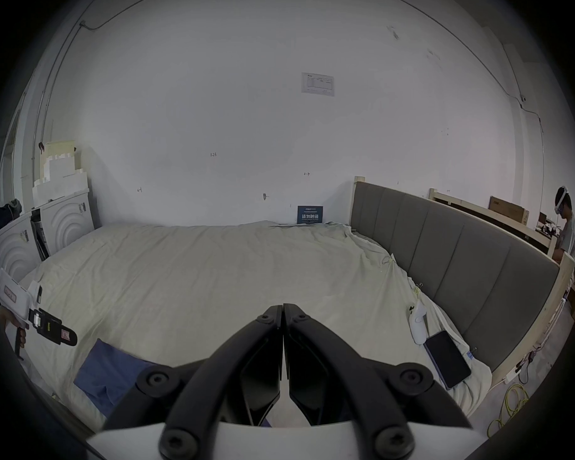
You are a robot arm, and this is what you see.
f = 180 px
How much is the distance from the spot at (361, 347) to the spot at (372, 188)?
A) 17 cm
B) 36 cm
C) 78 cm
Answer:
C)
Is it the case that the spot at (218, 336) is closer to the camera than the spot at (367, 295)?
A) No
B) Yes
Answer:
B)
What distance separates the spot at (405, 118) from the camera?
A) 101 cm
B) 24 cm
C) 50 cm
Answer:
A)
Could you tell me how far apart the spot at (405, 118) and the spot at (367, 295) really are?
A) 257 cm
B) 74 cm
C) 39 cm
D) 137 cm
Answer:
D)
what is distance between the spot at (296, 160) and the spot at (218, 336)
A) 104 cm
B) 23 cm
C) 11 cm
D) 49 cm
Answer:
A)
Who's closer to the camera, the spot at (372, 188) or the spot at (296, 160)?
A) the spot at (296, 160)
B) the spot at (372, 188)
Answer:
B)
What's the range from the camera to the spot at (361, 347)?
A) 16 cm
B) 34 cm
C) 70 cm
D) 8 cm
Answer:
B)
